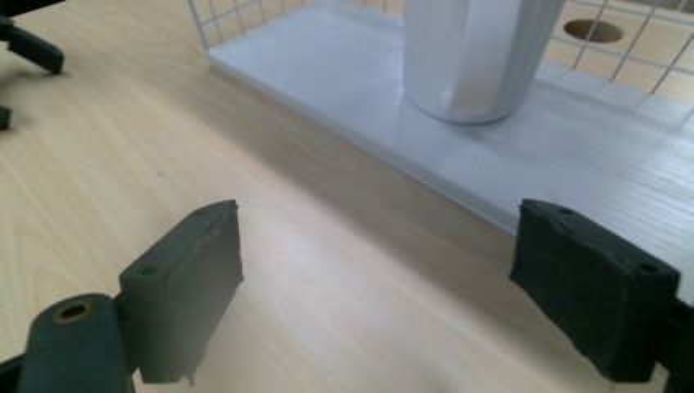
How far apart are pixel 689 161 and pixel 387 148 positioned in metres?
0.166

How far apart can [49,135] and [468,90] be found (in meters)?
0.309

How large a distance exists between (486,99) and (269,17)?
0.315m

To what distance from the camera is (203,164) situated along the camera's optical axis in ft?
0.781

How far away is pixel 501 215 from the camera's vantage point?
18.1cm

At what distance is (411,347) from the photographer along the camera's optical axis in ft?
0.503

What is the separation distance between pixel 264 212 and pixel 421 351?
113 mm

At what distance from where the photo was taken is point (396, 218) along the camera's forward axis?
0.651 feet

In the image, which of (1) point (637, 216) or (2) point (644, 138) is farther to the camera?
(2) point (644, 138)

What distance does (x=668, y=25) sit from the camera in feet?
1.061

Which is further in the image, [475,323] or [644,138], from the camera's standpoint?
[644,138]

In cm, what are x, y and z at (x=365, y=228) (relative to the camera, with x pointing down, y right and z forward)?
(1.8, 1.1, 19.6)

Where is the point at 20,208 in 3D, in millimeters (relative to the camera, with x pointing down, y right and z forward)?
(8, -205, 223)

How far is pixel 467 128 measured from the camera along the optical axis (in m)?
0.221

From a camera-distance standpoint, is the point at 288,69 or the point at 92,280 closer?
the point at 92,280

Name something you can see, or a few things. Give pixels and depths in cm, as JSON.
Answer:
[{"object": "white shelf board", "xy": [344, 74], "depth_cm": 27.0}]

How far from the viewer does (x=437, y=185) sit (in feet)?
0.661

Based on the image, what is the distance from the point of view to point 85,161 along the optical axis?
251 mm
